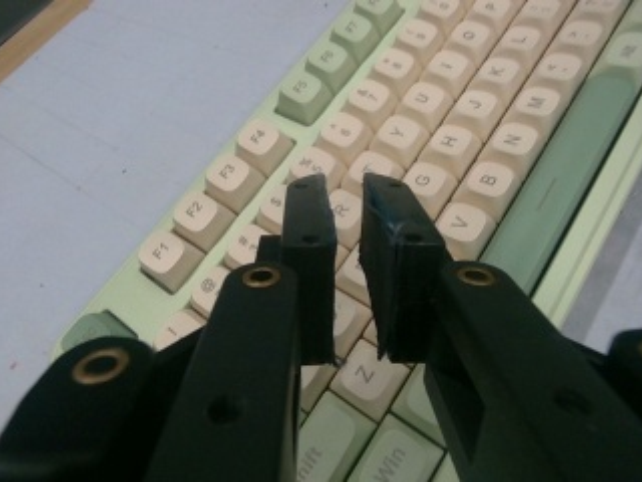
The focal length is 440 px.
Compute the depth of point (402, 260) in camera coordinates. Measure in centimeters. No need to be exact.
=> 8
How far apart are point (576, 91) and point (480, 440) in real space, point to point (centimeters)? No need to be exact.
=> 15
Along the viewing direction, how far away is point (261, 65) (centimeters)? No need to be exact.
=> 25
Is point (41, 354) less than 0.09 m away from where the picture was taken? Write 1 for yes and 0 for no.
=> 0
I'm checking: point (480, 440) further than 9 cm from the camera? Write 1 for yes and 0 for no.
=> 0
